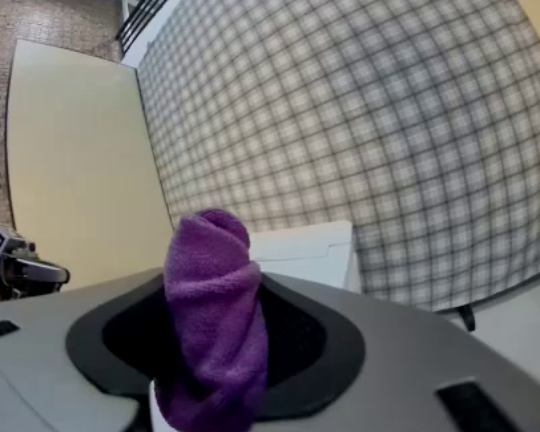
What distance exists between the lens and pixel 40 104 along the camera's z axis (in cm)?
48.1

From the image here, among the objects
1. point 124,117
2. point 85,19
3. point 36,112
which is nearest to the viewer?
point 36,112

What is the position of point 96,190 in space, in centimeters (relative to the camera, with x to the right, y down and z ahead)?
(-90.5, -9.5, 80.9)

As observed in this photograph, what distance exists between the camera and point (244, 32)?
0.598m

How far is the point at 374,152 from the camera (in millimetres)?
595

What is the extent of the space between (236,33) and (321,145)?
58.6 centimetres

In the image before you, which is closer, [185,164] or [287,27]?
[287,27]

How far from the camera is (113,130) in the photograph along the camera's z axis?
35.24 inches

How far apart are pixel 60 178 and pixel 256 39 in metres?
1.114

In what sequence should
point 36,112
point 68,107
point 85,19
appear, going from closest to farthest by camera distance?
point 36,112 → point 68,107 → point 85,19

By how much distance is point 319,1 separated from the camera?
1.552 ft

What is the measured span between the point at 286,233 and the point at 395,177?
0.377 meters

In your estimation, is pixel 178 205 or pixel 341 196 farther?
pixel 178 205

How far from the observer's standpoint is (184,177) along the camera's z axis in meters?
1.030

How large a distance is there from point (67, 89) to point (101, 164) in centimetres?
50.6

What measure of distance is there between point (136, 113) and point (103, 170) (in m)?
0.505

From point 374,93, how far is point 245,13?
0.603 m

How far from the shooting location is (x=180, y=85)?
843mm

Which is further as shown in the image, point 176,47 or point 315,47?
point 176,47

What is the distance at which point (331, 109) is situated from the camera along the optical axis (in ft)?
1.966

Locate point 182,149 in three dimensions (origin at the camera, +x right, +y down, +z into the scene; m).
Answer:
(-0.466, -0.354, 0.972)

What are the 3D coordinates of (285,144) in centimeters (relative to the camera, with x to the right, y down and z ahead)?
(6.1, -25.0, 69.1)

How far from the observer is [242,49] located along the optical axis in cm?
62.6
